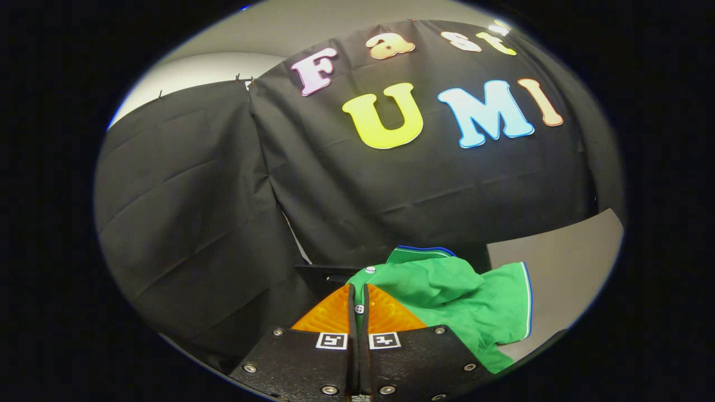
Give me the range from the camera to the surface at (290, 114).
It's 740 mm away.
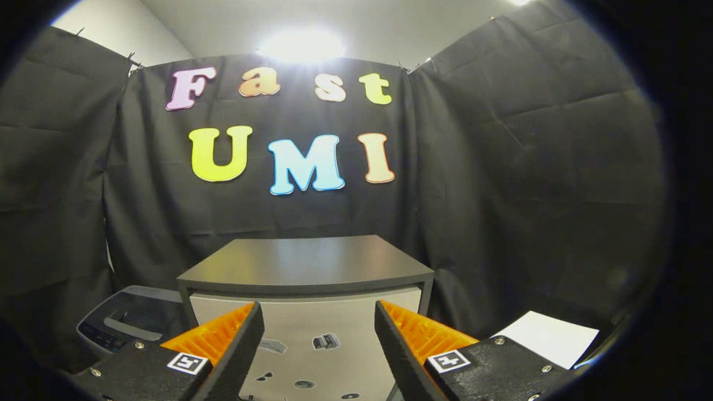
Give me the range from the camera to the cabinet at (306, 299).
It's 280 mm away.
